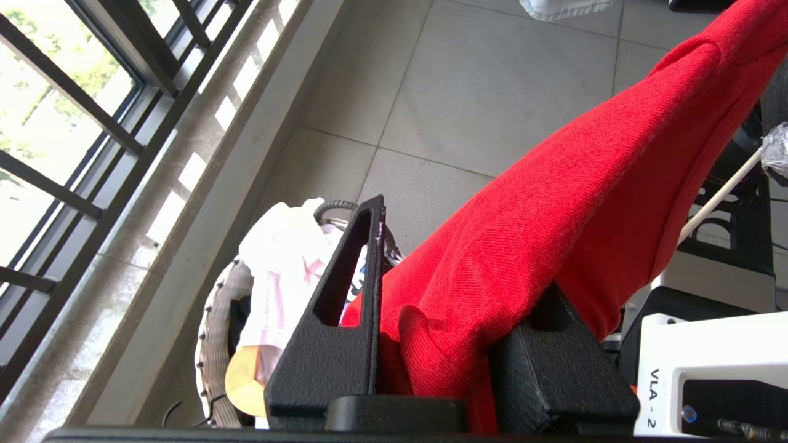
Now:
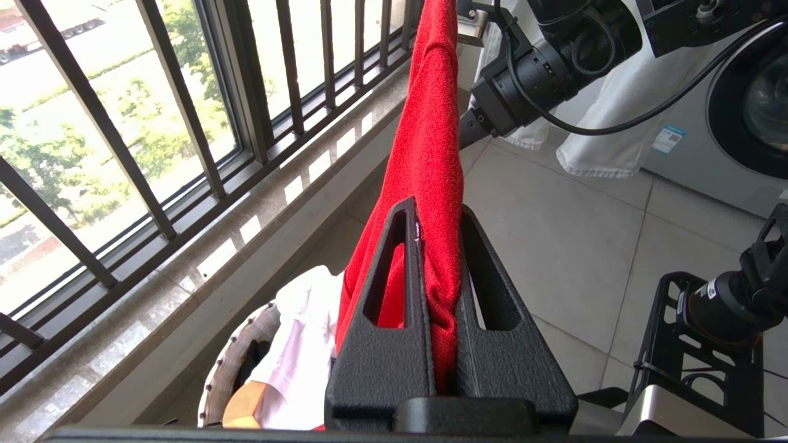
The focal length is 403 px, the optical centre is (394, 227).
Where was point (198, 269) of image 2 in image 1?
[146, 238]
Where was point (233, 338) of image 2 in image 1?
[207, 308]
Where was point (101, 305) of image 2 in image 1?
[50, 311]
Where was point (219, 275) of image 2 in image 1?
[172, 240]
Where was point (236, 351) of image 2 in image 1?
[216, 317]
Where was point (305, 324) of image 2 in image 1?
[279, 273]
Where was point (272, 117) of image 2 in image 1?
[163, 35]
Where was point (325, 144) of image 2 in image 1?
[242, 51]
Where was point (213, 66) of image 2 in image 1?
out of view
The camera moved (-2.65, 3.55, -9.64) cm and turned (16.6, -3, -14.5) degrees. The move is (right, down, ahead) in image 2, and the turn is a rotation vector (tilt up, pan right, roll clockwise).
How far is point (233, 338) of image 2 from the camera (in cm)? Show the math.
In image 1: (207, 308)
Lens distortion: small
With the camera's turn undone = (207, 308) rotated by (-16.6, 3, 14.5) degrees = (187, 383)
Shift in x = 187 - 233 = -46 px
Pixels from centre = 187 - 394 = -207 px
Depth = (focal length · move right - pixels from centre · move ahead) / shift = (403 · (-2.65) - (-207) · (-9.64)) / (-46) = (-1067.95 - 1995.48) / (-46) = -3063.43 / (-46) = 66.6 cm
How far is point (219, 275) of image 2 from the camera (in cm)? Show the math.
In image 1: (172, 240)
Lens distortion: small
With the camera's turn undone = (172, 240) rotated by (-16.6, 3, 14.5) degrees = (181, 303)
Shift in x = 181 - 219 = -38 px
Pixels from centre = 181 - 394 = -213 px
Depth = (focal length · move right - pixels from centre · move ahead) / shift = (403 · (-2.65) - (-213) · (-9.64)) / (-38) = (-1067.95 - 2053.32) / (-38) = -3121.27 / (-38) = 82.1 cm
